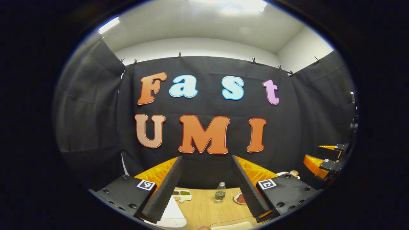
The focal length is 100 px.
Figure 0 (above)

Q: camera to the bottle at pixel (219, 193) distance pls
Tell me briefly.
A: About 38.5 cm.
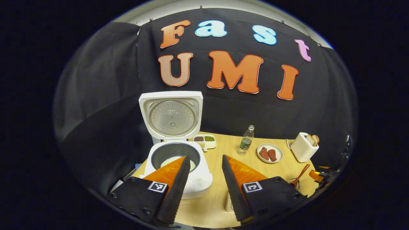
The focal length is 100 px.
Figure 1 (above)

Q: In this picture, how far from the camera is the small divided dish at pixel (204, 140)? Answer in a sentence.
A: It's 69.2 cm away.
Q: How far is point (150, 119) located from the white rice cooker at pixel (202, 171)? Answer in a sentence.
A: I get 30.4 cm.
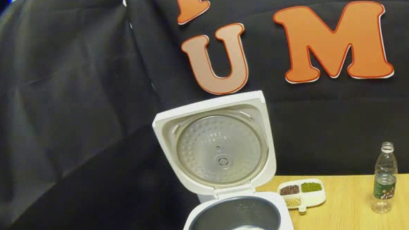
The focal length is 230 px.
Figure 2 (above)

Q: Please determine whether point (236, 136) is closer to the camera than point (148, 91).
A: Yes.
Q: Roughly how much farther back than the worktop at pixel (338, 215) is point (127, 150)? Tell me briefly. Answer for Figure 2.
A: Looks like 45.4 cm.
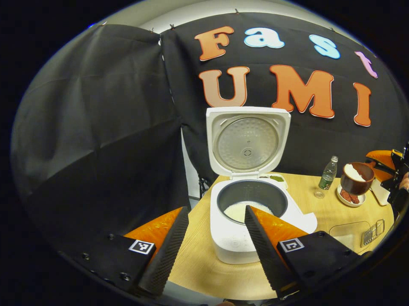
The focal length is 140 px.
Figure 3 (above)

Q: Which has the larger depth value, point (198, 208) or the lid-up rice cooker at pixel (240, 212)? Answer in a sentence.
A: Point (198, 208), it's more distant.
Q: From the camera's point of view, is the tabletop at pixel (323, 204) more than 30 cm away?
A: Yes.
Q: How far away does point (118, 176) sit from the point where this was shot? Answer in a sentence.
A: I'd estimate 55.4 cm.
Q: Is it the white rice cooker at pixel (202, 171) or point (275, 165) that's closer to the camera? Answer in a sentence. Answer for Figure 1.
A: Pretty sure it's the white rice cooker at pixel (202, 171).
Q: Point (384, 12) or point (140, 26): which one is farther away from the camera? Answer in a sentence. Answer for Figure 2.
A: Point (140, 26) is the more distant one.
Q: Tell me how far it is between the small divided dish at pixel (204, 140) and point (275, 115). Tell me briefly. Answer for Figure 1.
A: roughly 55.4 cm
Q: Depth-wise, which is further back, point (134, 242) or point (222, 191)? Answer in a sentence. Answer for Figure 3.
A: Point (222, 191) is the farther one.
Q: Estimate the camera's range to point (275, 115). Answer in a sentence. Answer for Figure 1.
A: I'd say 61.3 cm.
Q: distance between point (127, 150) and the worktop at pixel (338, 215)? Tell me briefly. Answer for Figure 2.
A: Estimated: 83.3 cm.
